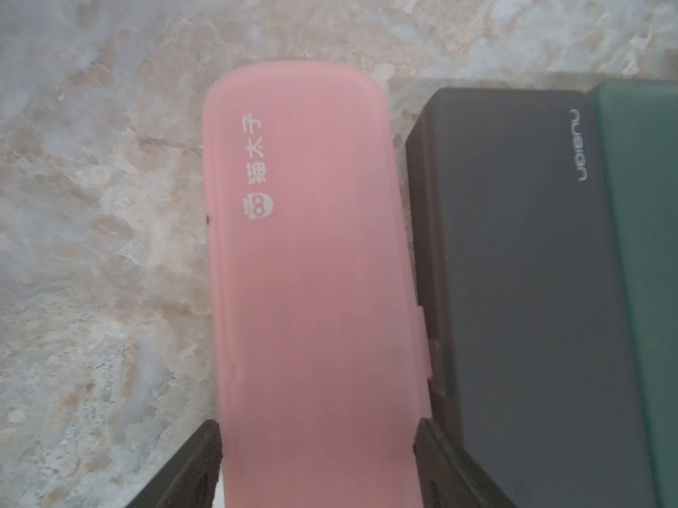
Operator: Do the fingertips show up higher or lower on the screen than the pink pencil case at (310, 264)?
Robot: Lower
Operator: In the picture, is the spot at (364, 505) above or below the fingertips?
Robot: Below
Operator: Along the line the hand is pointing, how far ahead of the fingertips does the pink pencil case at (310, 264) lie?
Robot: 2.8 cm
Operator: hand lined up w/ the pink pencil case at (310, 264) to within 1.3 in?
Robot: No
